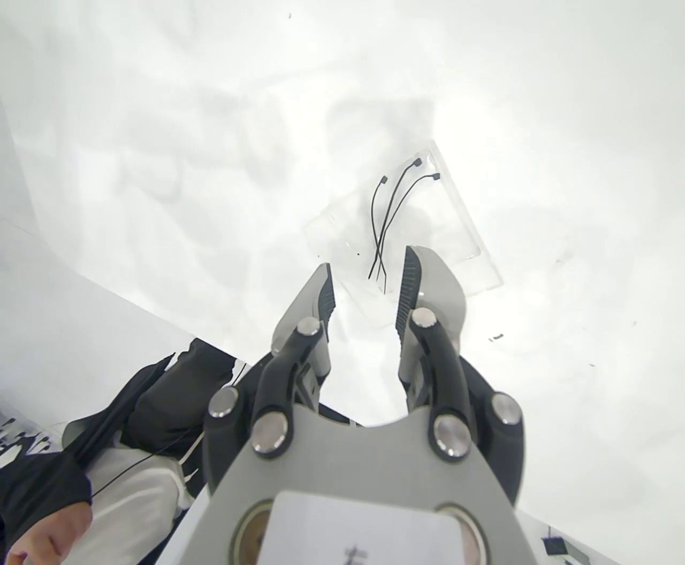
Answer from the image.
Report the depth value at the point at (138, 345). In cm, please. Leave out the unit.
Answer: 150.1
the depth at the point at (358, 354) (cm)? Leave out the unit.
Answer: 24.6
Guess how far the point at (611, 464) is from the lens. In cm, please. Leave out the unit.
Answer: 23.7
What's the distance from my viewpoint to the point at (209, 69) (cm)? Leave out the unit.
Answer: 16.1
